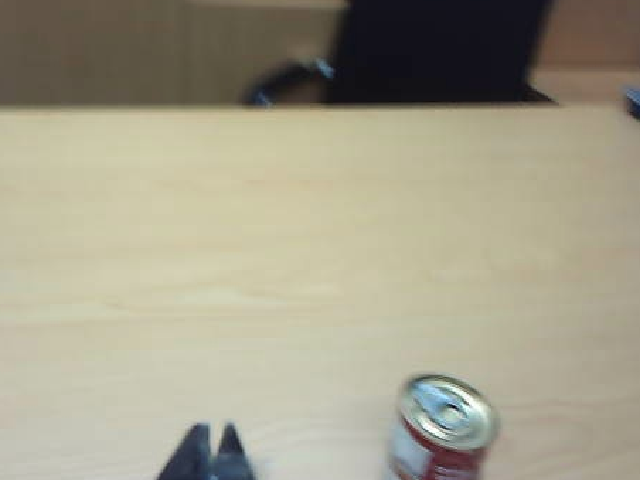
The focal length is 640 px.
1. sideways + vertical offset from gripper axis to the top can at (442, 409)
right by 10.2 centimeters; down by 20.7 centimeters
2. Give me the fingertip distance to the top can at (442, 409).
30.3 centimeters
